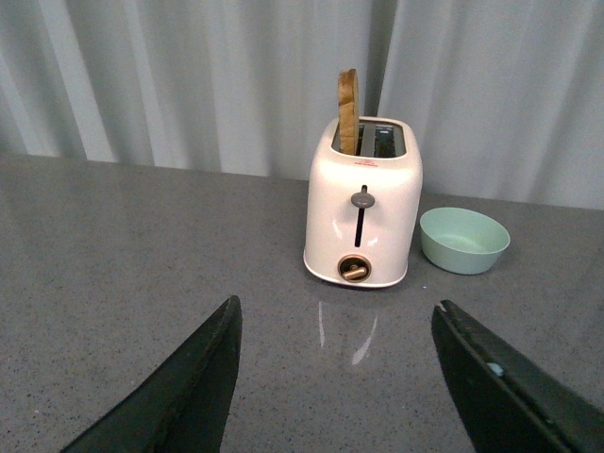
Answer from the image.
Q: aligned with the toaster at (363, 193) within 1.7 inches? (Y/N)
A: N
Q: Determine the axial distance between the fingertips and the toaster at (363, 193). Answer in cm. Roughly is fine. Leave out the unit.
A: 27
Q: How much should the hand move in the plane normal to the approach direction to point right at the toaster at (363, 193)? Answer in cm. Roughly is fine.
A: right: 5; down: 9
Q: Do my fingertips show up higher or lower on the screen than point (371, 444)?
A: higher
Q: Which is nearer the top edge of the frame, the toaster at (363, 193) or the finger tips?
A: the toaster at (363, 193)
